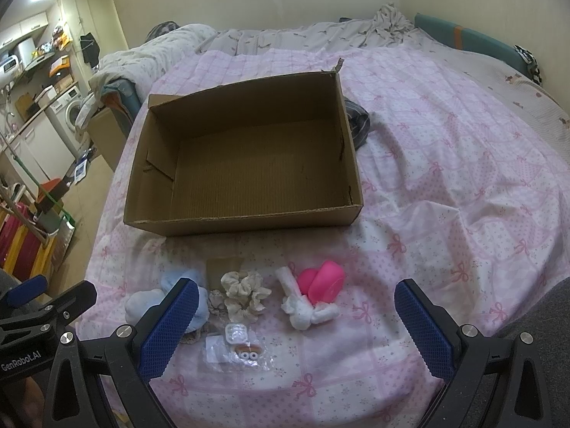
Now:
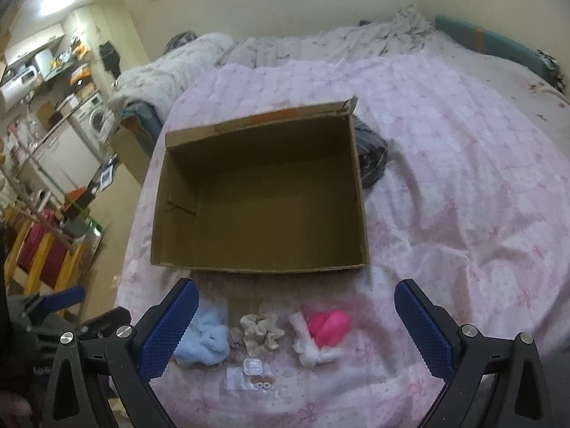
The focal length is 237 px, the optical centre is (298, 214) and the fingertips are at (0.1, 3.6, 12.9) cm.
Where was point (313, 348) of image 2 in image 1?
[306, 305]
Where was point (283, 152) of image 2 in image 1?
[268, 114]
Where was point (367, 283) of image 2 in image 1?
[359, 236]
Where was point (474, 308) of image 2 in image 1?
[474, 253]
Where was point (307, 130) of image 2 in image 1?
[293, 89]
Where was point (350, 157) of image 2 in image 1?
[337, 112]
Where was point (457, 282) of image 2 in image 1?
[451, 235]
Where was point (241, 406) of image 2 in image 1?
[224, 384]
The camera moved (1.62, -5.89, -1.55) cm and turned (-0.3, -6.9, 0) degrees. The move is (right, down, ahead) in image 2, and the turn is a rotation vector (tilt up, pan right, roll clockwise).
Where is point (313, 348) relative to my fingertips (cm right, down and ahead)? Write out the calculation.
Same point in image 1: (306, 305)
Lens distortion: too large to triangulate
Depth by eye: about 22.4 cm
Right of the camera: about 1.7 cm
Down from the camera: about 14.3 cm
From the fingertips = (right, down, depth) - fingertips = (1.7, 14.3, 22.4) - (0.1, 3.6, 12.9) = (1.6, 10.7, 9.5) cm
Would the fingertips close on that exact spot? no
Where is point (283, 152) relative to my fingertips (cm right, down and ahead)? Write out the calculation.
Same point in image 1: (268, 114)
Lens distortion: too large to triangulate
Depth by eye: about 35.0 cm
Right of the camera = (x - centre x) * depth / focal length = (283 - 298) * 35.0 / 237 = -2.2 cm
Down from the camera = (y - centre y) * depth / focal length = (152 - 214) * 35.0 / 237 = -9.2 cm
From the fingertips = (right, down, depth) - fingertips = (-2.2, -9.2, 35.0) - (0.1, 3.6, 12.9) = (-2.3, -12.8, 22.1) cm
Would the fingertips close on that exact spot? no
